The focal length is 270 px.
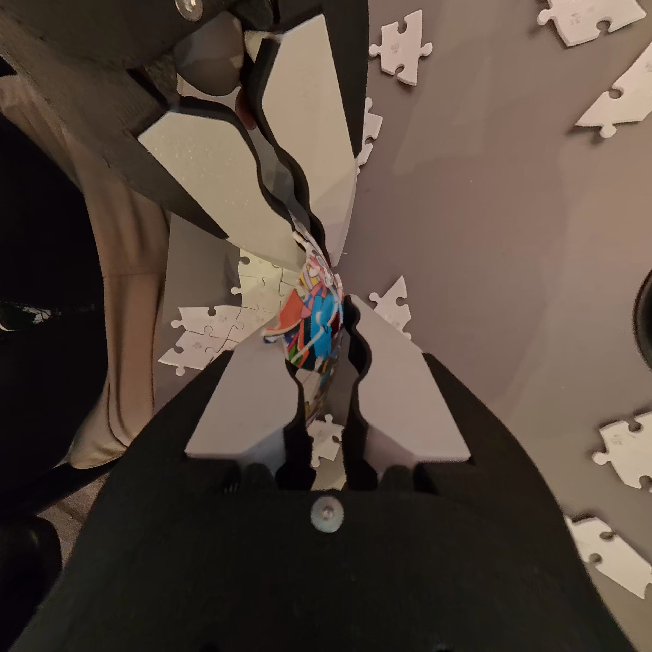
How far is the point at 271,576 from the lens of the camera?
1.67 inches

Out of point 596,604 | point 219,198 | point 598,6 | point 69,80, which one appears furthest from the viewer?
point 598,6

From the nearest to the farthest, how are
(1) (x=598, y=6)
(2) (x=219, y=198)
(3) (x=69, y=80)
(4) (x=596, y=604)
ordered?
(4) (x=596, y=604) → (3) (x=69, y=80) → (2) (x=219, y=198) → (1) (x=598, y=6)

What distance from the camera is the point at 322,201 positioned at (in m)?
0.114

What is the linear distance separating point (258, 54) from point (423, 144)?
0.111m

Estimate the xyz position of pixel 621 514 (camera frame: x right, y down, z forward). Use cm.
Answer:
(14.6, 9.3, 13.5)

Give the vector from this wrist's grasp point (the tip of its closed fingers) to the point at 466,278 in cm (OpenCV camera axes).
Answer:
(7.9, -1.2, 0.3)

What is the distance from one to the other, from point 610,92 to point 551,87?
0.081ft

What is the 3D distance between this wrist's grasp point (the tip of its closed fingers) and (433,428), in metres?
0.096

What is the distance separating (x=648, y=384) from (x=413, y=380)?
13.5 centimetres

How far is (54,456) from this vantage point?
0.918 feet

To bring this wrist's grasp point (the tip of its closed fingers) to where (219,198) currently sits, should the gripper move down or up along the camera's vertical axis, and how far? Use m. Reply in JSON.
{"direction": "up", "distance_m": 0.031}

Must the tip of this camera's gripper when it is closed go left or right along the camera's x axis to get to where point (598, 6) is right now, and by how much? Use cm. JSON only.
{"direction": "right", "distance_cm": 12.8}

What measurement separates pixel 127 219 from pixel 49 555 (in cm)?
30.2

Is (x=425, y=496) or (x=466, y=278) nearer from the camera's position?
(x=425, y=496)

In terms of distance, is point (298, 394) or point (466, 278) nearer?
point (298, 394)

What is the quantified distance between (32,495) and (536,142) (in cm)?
56.8

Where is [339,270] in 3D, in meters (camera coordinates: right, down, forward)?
(0.009, -0.037, 0.182)

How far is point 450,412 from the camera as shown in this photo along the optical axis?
7.4cm

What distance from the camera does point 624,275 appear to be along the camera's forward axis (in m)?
0.132

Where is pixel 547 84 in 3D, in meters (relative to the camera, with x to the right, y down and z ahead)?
(0.112, -0.122, 0.139)

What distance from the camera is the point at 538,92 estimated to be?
14.0 cm

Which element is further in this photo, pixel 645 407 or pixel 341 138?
pixel 645 407

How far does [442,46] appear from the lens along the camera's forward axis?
0.155 m

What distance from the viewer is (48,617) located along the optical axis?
0.041 meters

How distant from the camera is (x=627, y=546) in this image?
0.133 m

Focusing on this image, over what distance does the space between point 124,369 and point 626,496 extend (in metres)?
0.399
